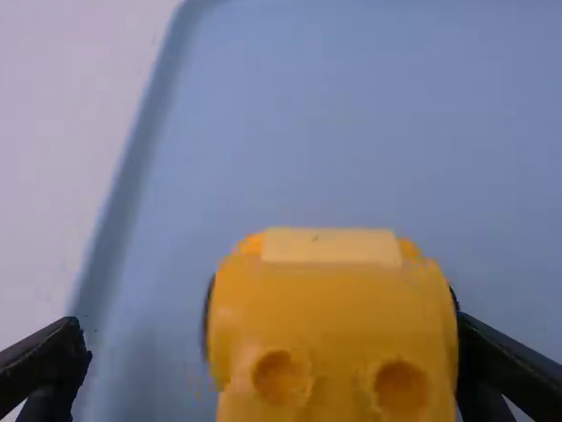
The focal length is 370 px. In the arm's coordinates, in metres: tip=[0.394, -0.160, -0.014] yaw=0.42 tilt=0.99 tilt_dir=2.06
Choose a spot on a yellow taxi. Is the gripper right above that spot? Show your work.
Yellow taxi: at (330, 317)
Where the gripper would land: (264, 335)
Error right in the picture ≈ 0.017 m
Error up in the picture ≈ -0.002 m
Picture right, in the arm's axes = (cos(yaw), sin(yaw)) = (cos(0.42), sin(0.42)) = (0.913, 0.408)
Picture up, in the arm's axes = (-sin(yaw), cos(yaw)) = (-0.408, 0.913)
Move = error right × picture right + error up × picture up = 0.017 × (0.913, 0.408) + (-0.002) × (-0.408, 0.913) = (0.016, 0.005) m
New position = tip + move = (0.394, -0.160) + (0.016, 0.005) = (0.410, -0.155) m
Distance to move = √(0.016² + 0.005²) = 0.017 m
Lined up (within 0.02 m)? 0.017 < 0.02, so yes
